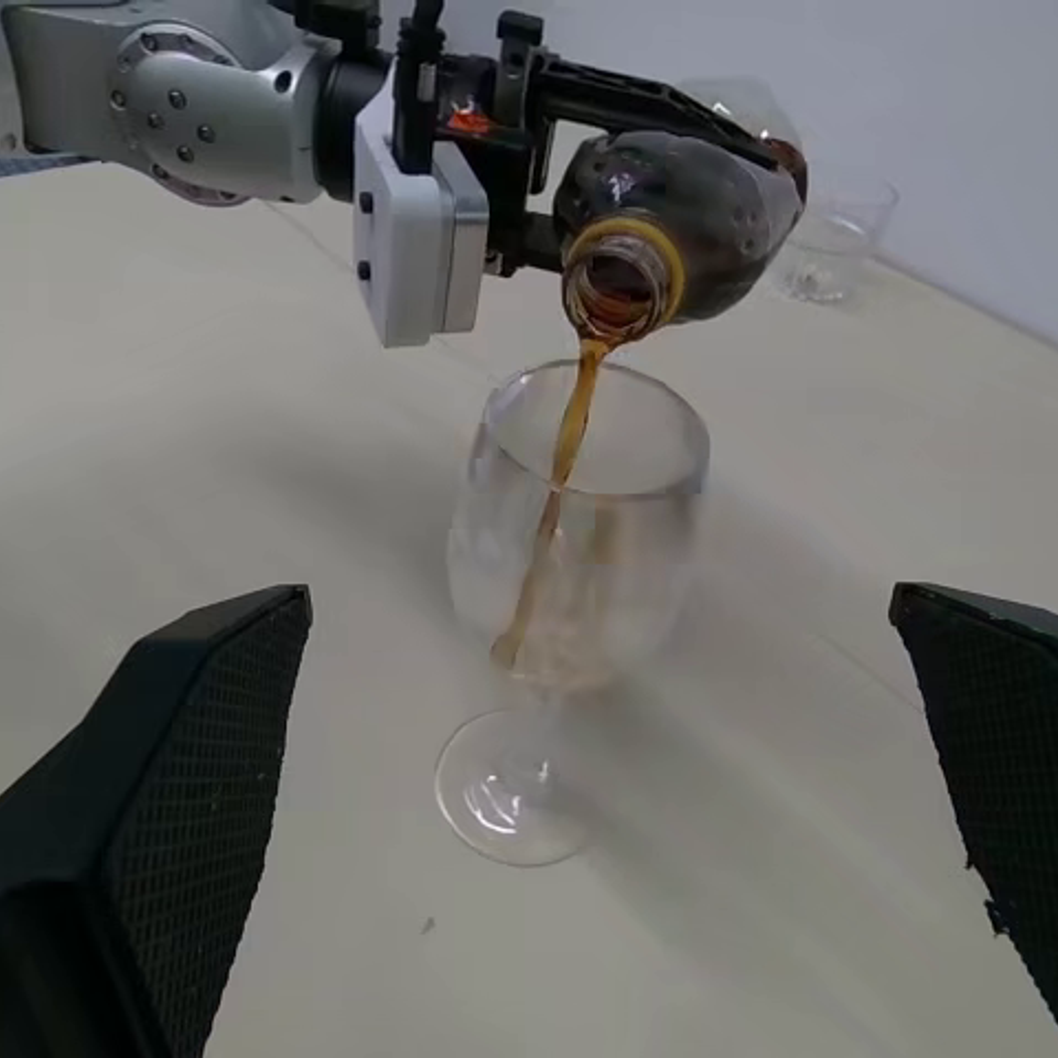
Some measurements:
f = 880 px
please estimate depth for the bottle
(Unit: millimetres)
Answer: About 215 mm.
will need to grip the bottle, how wide is it
(Unit: millimetres)
Answer: About 47 mm.
